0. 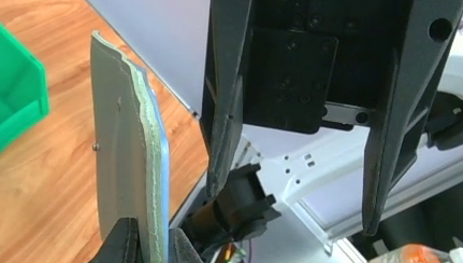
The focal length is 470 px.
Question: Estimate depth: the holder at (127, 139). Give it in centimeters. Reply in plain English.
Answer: From where the picture was taken, the holder at (127, 139) is about 14.4 cm away.

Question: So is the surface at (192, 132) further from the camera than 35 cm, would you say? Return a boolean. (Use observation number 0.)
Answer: True

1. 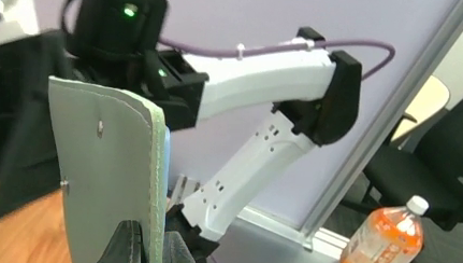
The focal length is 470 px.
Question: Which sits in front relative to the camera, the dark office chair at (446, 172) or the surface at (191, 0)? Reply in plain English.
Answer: Of the dark office chair at (446, 172) and the surface at (191, 0), the one in front from the camera's view is the surface at (191, 0).

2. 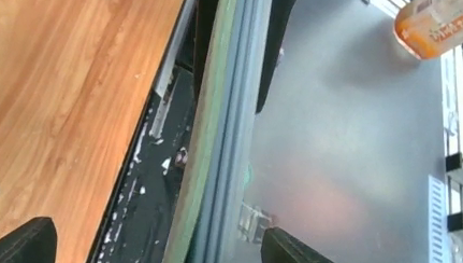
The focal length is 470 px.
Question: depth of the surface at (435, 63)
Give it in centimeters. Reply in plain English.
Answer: In this image, the depth of the surface at (435, 63) is roughly 93.5 cm.

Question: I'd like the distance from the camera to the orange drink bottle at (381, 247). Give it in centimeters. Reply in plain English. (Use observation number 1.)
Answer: The distance from the camera to the orange drink bottle at (381, 247) is 89.3 cm.

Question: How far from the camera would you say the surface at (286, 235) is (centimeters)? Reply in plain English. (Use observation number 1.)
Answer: The camera's distance to the surface at (286, 235) comes out to 98.2 cm.

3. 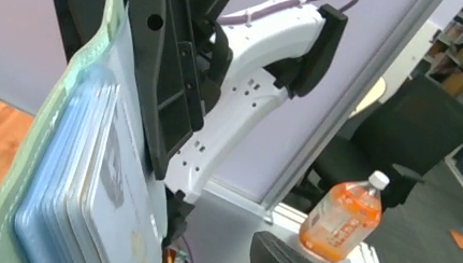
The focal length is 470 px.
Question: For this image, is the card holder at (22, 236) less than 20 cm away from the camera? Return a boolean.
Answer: True

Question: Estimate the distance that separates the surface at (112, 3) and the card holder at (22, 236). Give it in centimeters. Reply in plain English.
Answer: The actual distance between the surface at (112, 3) and the card holder at (22, 236) is close to 11.7 cm.

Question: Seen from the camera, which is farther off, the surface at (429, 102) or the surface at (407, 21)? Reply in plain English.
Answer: For the surface at (429, 102) versus the surface at (407, 21), the deeper object is the surface at (429, 102).

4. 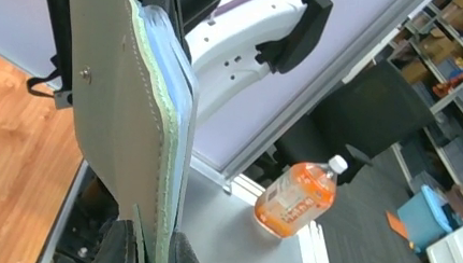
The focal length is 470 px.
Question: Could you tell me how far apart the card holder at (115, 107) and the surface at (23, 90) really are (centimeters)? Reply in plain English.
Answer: As the crow flies, the card holder at (115, 107) to the surface at (23, 90) is 69.4 cm.

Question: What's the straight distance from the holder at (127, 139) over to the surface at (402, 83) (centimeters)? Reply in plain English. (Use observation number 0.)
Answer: Between the holder at (127, 139) and the surface at (402, 83), the distance is 10.5 cm.

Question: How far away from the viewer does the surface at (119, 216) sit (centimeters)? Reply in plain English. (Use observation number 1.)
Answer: In camera coordinates, the surface at (119, 216) has a depth of 14.7 cm.

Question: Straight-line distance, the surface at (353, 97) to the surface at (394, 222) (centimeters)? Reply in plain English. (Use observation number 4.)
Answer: The surface at (394, 222) lies at a distance from the surface at (353, 97) of about 167.3 cm.

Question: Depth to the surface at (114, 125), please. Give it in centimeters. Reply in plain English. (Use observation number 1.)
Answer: The range from the camera to the surface at (114, 125) is 14.2 cm.

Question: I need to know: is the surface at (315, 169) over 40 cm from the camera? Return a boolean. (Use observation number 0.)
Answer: True

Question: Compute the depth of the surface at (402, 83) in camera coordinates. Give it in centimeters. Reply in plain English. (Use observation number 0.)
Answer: Measured from the camera, the surface at (402, 83) is 18.5 cm away.

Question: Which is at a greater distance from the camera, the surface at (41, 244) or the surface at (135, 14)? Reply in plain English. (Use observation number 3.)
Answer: For the surface at (41, 244) versus the surface at (135, 14), the deeper object is the surface at (135, 14).

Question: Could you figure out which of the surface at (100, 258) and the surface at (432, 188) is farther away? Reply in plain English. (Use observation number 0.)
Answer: Ranking the surface at (100, 258) and the surface at (432, 188) by depth, the farther comes out as the surface at (432, 188).

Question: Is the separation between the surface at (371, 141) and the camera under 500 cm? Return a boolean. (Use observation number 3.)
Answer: True

